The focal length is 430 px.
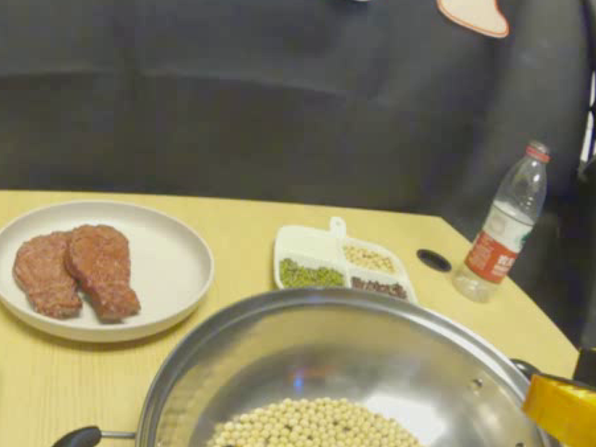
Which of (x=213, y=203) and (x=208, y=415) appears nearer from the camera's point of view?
(x=208, y=415)

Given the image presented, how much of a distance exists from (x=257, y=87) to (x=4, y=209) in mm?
383

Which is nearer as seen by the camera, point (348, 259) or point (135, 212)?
point (135, 212)

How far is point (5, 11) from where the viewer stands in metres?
0.369

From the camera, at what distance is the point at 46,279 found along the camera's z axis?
0.314 metres

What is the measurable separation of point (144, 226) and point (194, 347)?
0.836 feet

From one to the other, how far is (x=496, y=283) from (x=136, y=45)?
58.7 centimetres

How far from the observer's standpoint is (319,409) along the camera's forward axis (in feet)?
0.932

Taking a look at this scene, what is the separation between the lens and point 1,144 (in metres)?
0.444

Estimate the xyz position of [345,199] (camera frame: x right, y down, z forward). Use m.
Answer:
(0.084, -0.047, 0.725)

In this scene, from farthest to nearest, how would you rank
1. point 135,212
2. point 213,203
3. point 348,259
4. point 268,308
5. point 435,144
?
1. point 435,144
2. point 213,203
3. point 348,259
4. point 135,212
5. point 268,308

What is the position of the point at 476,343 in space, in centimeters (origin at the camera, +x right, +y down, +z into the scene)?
(14.9, 9.7, 30.2)

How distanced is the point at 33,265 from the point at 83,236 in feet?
0.195

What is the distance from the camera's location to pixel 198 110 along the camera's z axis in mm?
544

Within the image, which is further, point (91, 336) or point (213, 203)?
point (213, 203)

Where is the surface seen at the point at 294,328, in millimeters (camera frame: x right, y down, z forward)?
(0, 81, 288)

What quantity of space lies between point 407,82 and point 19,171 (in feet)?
2.047

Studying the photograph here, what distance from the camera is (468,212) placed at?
0.892 m

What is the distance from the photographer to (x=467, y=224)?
88.3 centimetres

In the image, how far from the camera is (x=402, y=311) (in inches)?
12.35

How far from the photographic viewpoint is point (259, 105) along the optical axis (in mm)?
576

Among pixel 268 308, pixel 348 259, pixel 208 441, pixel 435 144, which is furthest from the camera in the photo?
pixel 435 144

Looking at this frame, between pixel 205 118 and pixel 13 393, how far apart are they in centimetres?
45.4
